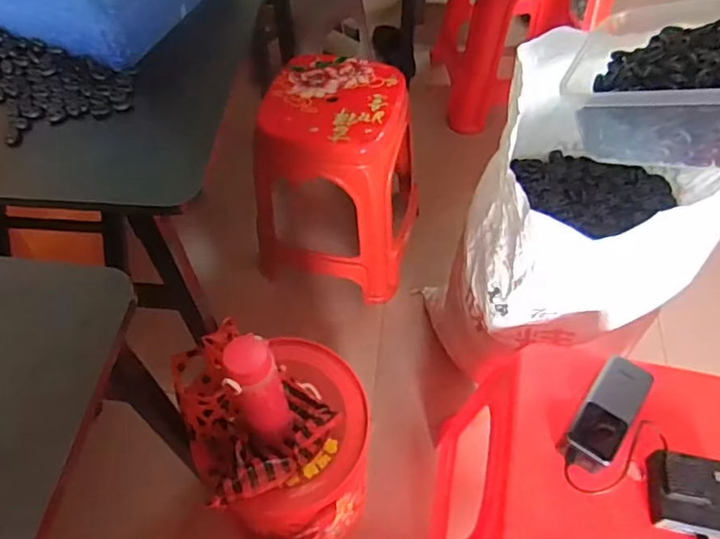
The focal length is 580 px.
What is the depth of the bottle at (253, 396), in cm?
75.4
